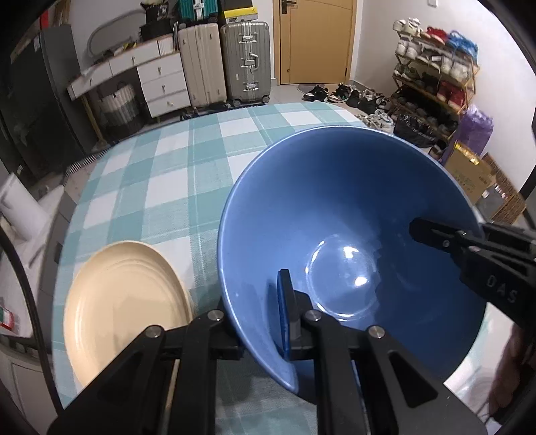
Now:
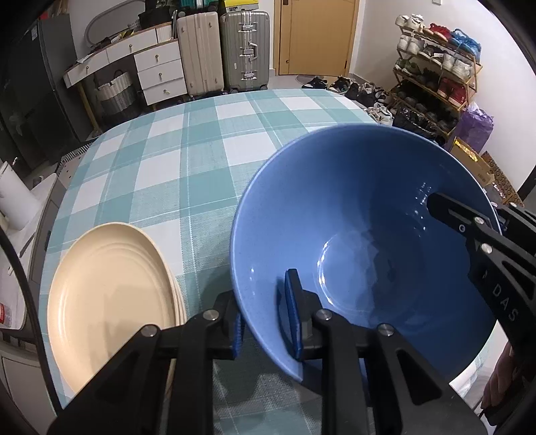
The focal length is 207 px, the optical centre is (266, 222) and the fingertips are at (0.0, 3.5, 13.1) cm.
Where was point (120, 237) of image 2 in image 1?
[135, 254]
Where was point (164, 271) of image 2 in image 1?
[179, 287]
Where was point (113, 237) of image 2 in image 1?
[128, 254]
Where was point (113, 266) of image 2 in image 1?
[128, 281]
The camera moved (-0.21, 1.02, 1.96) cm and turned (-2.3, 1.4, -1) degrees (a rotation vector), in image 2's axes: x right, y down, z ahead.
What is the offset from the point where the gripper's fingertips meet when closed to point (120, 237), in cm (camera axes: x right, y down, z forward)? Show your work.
Same point in image 1: (135, 254)
Lens distortion: too large to triangulate
Depth by eye ≈ 17.9 cm
Right of the camera ≈ -15.5 cm
Down from the camera ≈ 1.5 cm
Offset = (right, down, depth) - fingertips = (-15.5, 1.5, 17.9) - (0.0, 3.5, 13.1) = (-15.5, -2.0, 4.8) cm
Between the fingers? no
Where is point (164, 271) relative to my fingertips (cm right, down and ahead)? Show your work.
Same point in image 1: (179, 287)
Lens distortion: too large to triangulate
Depth by eye ≈ 15.6 cm
Right of the camera ≈ -8.5 cm
Down from the camera ≈ 4.1 cm
Offset = (right, down, depth) - fingertips = (-8.5, 4.1, 15.6) - (0.0, 3.5, 13.1) = (-8.5, 0.6, 2.5) cm
Between the fingers? no
